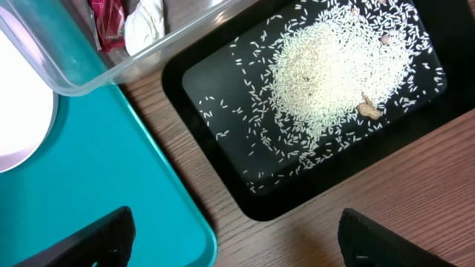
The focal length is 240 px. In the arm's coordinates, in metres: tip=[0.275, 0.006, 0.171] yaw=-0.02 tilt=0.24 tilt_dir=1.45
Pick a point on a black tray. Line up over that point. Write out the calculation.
Black tray: pixel (450, 30)
Going straight down, the gripper lands at: (232, 134)
Gap right in the image ≈ 0.210 m
Gap up in the image ≈ 0.107 m
Image right, in the arm's axes = (cos(yaw), sin(yaw)) = (cos(-0.02), sin(-0.02)) = (1.000, -0.020)
Image up, in the arm's axes = (-sin(yaw), cos(yaw)) = (0.020, 1.000)
Move = gap right * image right + gap up * image up = 0.210 * (1.000, -0.020) + 0.107 * (0.020, 1.000) = (0.212, 0.103) m
Goal = tip + move = (0.275, 0.006) + (0.212, 0.103) = (0.487, 0.109) m
Distance to move = sqrt(0.212^2 + 0.103^2) = 0.236 m
Lined up to begin with (within 0.02 m)? 0.236 >= 0.02, so no
